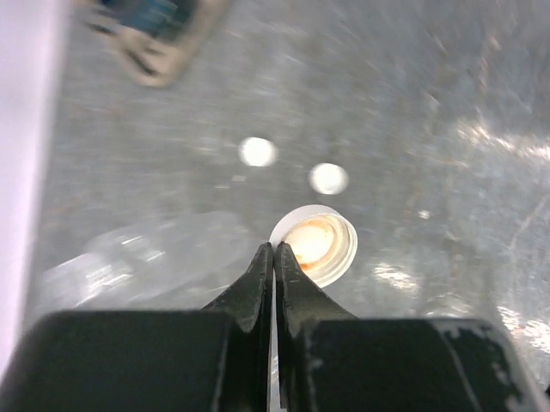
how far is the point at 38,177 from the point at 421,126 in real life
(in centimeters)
57.5cm.
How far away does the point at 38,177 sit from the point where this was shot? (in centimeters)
54.3cm.
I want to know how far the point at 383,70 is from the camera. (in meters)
0.322m.
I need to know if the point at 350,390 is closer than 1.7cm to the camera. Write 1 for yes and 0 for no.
0
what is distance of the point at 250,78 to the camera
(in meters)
0.378m.
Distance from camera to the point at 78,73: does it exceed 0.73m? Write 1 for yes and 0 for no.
0
